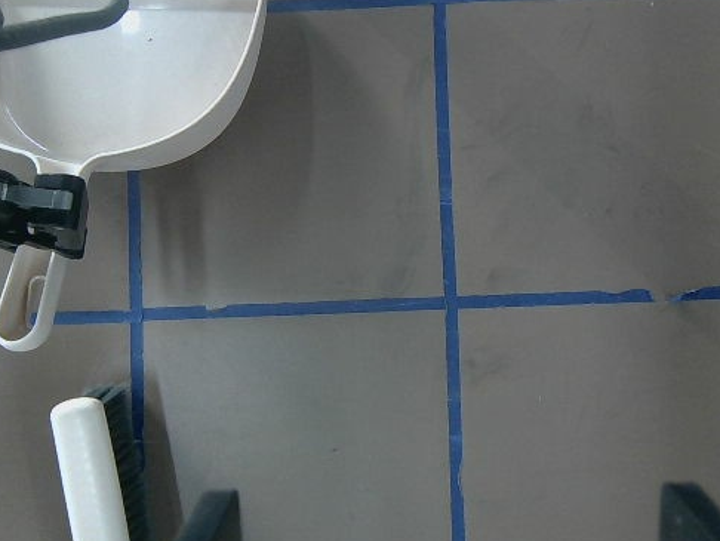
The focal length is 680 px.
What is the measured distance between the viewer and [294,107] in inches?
21.04

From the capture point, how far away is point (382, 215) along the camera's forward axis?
0.53 m

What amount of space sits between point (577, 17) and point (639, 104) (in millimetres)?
83

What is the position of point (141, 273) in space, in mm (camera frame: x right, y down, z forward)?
(-169, 2, 544)

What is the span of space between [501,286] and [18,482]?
40.4 centimetres

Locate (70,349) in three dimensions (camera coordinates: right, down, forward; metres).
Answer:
(-0.224, 0.061, 0.548)

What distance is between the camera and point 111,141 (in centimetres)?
54.5

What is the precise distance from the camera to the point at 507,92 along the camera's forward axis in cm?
52.1

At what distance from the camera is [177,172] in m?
0.54

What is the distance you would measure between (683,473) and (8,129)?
579 millimetres

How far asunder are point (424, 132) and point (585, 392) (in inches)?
9.22

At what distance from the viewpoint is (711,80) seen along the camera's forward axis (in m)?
0.51

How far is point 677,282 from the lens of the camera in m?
0.51

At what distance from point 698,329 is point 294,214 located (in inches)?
12.69

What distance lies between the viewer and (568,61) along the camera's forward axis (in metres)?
0.52

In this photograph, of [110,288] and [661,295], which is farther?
[110,288]

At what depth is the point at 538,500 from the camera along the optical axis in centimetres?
51.9

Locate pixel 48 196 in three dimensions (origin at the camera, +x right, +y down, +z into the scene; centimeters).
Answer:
(-16.7, -4.0, 37.8)

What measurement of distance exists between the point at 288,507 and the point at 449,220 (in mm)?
253
